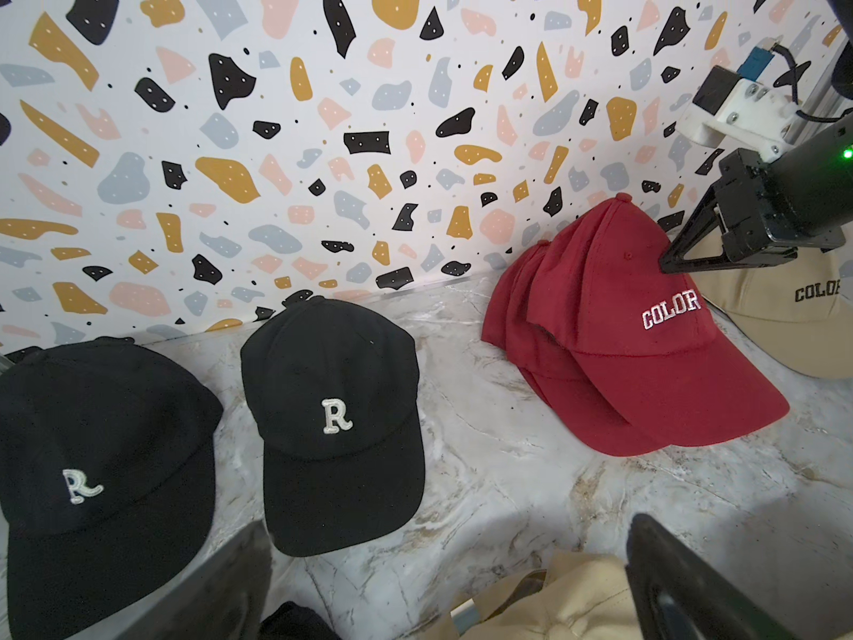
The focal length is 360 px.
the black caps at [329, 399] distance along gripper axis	21.8 cm
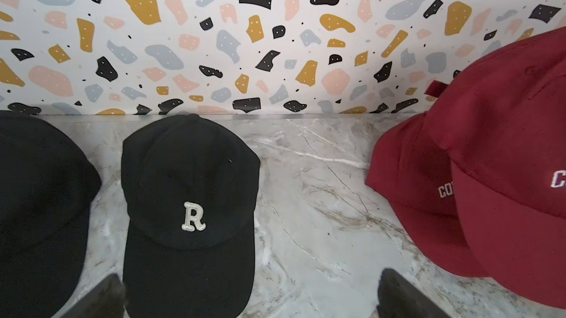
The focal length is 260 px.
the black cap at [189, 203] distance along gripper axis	17.3 cm
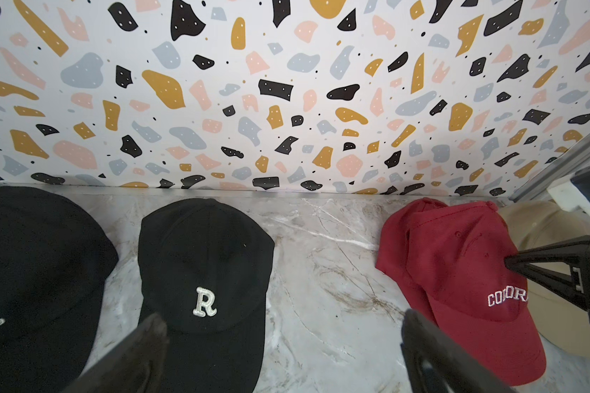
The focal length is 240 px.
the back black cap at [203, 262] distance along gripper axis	15.5 cm
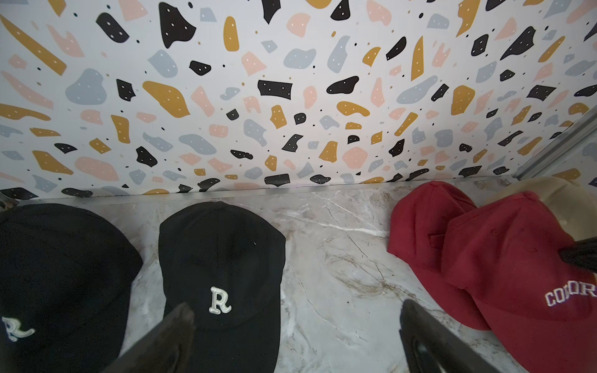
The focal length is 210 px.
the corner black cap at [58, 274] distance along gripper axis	11.9 cm
